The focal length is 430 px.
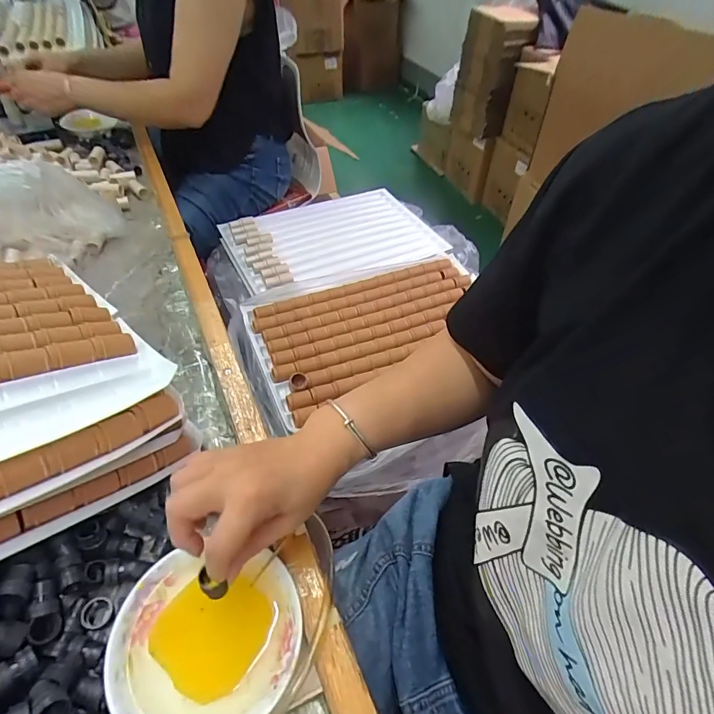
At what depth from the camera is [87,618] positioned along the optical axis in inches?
12.94

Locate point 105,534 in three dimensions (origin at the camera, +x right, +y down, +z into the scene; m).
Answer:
(-0.213, 0.150, 0.361)

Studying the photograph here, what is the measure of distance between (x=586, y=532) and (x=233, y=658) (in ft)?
0.87

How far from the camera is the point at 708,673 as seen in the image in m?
0.17

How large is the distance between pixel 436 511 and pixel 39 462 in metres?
0.35

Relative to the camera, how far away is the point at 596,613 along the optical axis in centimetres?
20.6

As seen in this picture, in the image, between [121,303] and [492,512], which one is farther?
[121,303]

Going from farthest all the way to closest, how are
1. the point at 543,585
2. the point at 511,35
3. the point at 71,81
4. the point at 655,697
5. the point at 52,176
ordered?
the point at 511,35, the point at 71,81, the point at 52,176, the point at 543,585, the point at 655,697

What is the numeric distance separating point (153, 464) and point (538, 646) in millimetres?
329

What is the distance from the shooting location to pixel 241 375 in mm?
487

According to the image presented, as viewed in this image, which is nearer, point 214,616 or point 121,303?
point 214,616

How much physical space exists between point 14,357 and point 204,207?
0.76 metres

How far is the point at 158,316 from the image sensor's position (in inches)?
22.78

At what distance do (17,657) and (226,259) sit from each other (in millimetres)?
857

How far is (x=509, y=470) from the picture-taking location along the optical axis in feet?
0.82

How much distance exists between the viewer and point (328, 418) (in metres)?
0.35

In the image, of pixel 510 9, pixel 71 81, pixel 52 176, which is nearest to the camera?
pixel 52 176

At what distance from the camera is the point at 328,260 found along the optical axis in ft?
3.07

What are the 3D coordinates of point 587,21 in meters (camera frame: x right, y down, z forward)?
(0.713, -1.037, 1.321)

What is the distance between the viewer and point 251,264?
35.50 inches

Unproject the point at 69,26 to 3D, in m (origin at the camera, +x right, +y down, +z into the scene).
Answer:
(-0.829, -0.954, 1.234)

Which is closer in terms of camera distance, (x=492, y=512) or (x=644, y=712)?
(x=644, y=712)

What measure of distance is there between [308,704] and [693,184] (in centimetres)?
38.8
